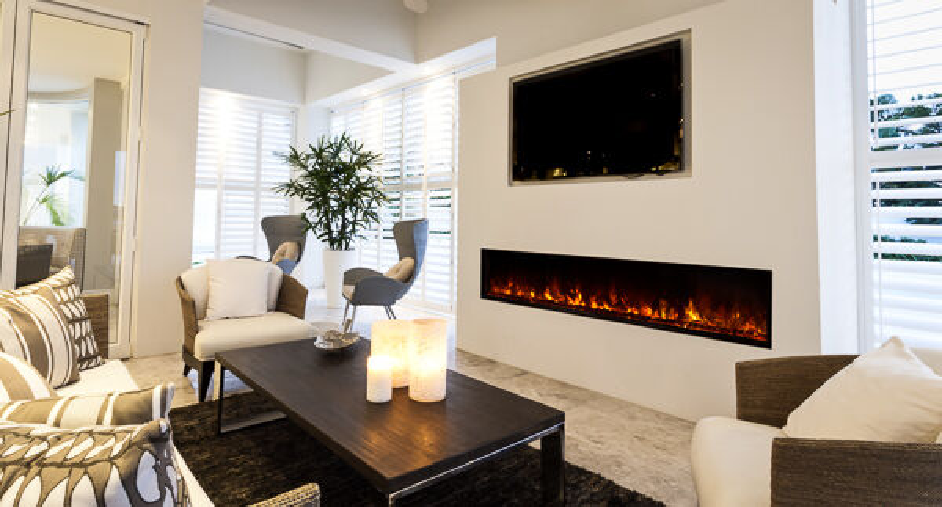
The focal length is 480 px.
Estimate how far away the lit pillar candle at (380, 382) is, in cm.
167.6
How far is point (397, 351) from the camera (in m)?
1.847
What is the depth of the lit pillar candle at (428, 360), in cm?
170.9
